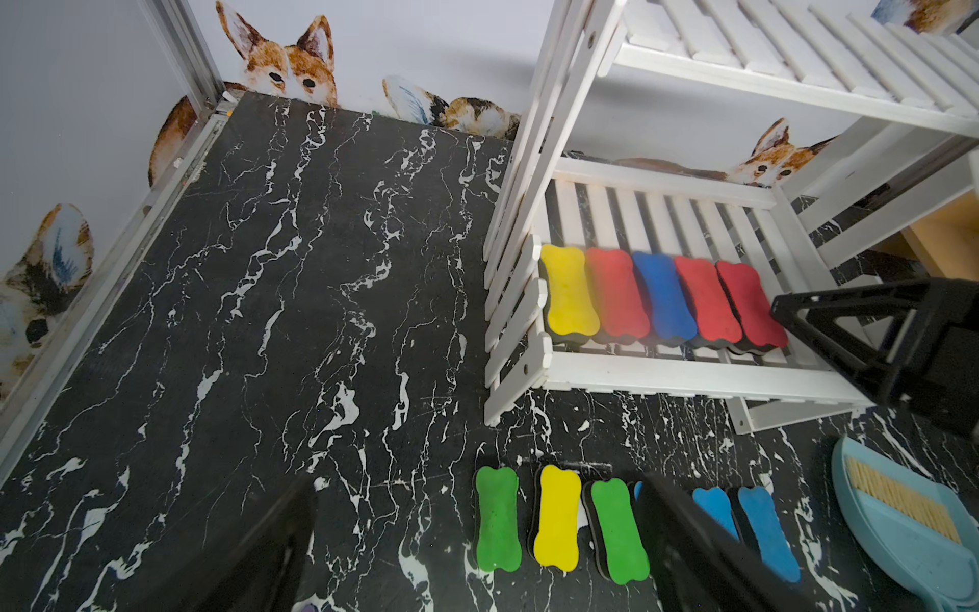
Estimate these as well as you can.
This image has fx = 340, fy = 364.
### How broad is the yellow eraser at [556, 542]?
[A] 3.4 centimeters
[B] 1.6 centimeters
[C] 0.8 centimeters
A

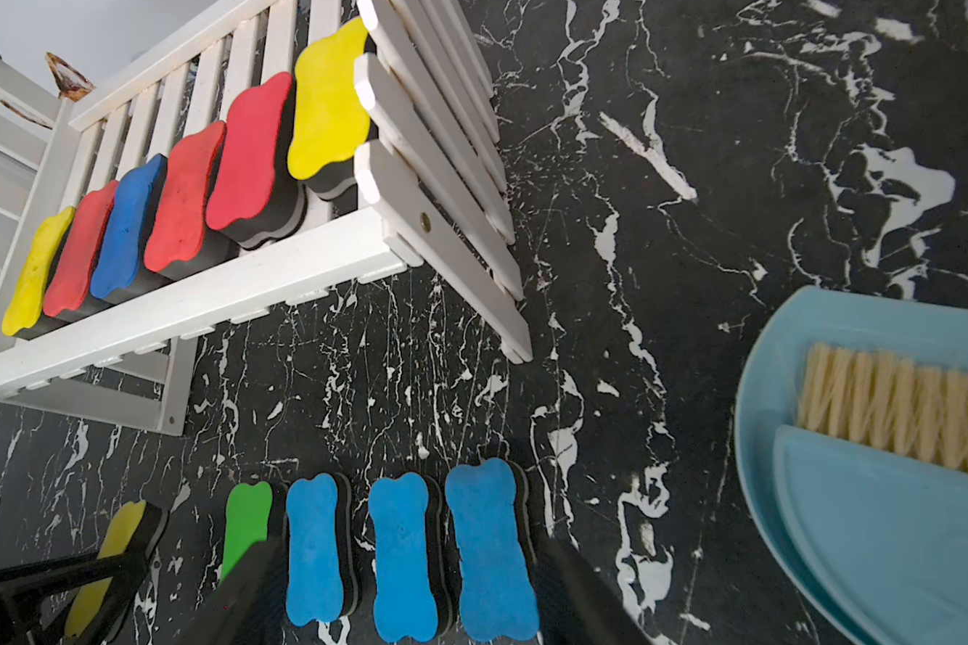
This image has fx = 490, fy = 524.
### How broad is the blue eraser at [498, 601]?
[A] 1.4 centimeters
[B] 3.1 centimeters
B

